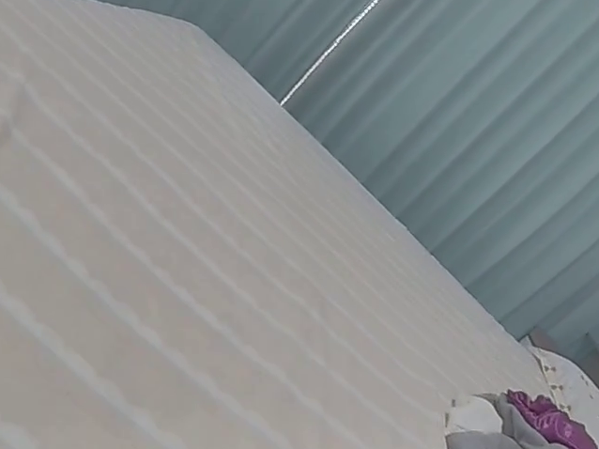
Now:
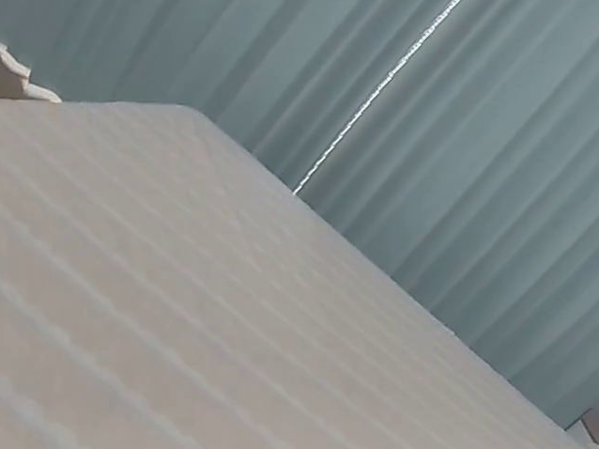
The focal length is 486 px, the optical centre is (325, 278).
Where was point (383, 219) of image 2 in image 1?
[358, 132]
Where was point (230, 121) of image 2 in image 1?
[227, 42]
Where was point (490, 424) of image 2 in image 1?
[428, 287]
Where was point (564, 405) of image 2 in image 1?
[514, 317]
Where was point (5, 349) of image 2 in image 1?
[67, 112]
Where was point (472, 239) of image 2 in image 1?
[435, 156]
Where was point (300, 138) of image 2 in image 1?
[289, 59]
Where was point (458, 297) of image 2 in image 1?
[422, 206]
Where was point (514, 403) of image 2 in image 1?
[457, 289]
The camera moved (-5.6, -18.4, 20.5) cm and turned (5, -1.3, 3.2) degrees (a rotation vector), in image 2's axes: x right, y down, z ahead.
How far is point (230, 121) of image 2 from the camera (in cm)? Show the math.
Match in image 1: (227, 42)
Lens distortion: too large to triangulate
Depth by eye: about 149.4 cm
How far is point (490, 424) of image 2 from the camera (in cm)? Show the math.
Match in image 1: (428, 287)
Lens distortion: too large to triangulate
Depth by eye: about 91.7 cm
